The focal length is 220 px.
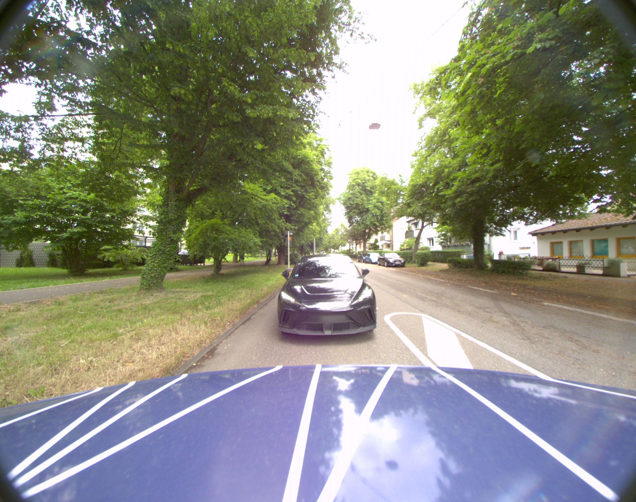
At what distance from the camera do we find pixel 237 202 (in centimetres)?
1058

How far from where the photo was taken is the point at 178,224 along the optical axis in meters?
6.34

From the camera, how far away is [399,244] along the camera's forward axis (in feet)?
152

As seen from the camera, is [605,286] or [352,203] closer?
[605,286]

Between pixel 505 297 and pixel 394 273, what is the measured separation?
345 inches

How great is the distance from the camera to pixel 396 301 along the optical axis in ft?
24.1

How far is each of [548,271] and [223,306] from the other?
18.5 metres

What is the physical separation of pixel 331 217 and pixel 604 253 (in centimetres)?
4315

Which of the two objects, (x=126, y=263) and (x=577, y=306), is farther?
(x=126, y=263)

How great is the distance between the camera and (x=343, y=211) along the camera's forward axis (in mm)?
40499

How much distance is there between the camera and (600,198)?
332 inches

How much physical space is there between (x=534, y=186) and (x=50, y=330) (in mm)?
17257

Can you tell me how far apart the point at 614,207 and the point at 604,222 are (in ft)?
20.8

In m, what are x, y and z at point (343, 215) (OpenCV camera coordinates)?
(4.45, -6.84, 40.43)

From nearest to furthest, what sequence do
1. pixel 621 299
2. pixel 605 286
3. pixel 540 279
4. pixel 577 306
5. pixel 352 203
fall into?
pixel 577 306 < pixel 621 299 < pixel 605 286 < pixel 540 279 < pixel 352 203

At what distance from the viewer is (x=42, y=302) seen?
652cm

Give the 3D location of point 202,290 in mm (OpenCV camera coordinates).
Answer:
(-4494, 1417, 8575)

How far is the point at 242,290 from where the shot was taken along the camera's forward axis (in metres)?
8.81

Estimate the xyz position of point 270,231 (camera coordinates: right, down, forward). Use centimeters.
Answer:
(-294, -133, 1348)

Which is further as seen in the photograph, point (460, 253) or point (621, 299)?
point (460, 253)

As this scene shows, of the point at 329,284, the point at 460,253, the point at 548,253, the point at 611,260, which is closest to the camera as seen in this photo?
the point at 329,284

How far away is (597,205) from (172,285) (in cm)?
1756

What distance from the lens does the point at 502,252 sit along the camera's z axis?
56.1ft
